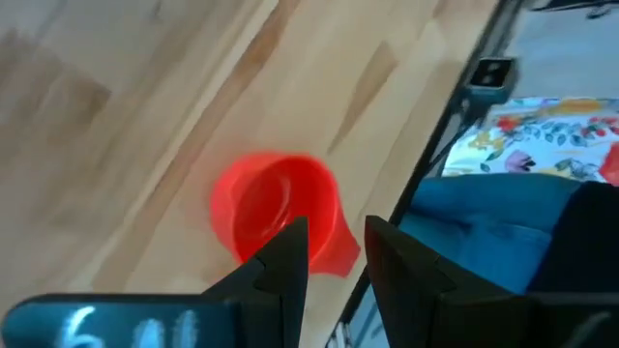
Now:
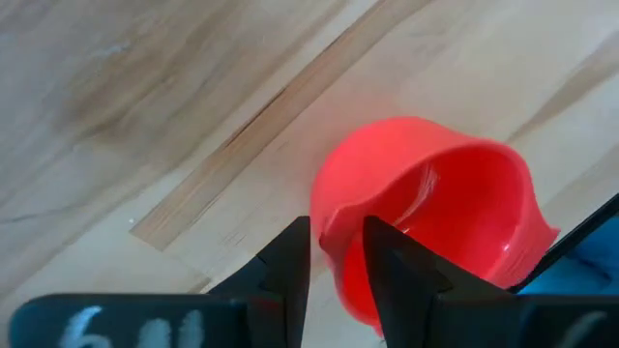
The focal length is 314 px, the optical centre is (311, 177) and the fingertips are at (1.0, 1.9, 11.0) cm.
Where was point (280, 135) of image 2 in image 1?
[179, 190]
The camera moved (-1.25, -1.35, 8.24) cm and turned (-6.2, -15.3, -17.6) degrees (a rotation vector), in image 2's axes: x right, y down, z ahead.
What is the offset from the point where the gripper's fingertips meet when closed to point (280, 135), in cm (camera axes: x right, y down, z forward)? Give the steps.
In image 1: (179, 190)
Lens distortion: small
Without the rotation = (179, 190) rotated by (6.2, 15.3, 17.6) degrees = (275, 131)
Shift in x = 275 − 280 = -5 px, too small to triangulate
Estimated depth ≈ 12.6 cm
Right of the camera = (x − centre x) × depth ÷ focal length = (280 − 311) × 12.6 ÷ 314 = -1.2 cm
Down from the camera = (y − centre y) × depth ÷ focal length = (135 − 177) × 12.6 ÷ 314 = -1.7 cm
From the fingertips = (right, down, depth) − fingertips = (-1.2, -1.7, 12.6) − (1.0, 1.9, 11.0) = (-2.2, -3.6, 1.6) cm
Between the fingers? no
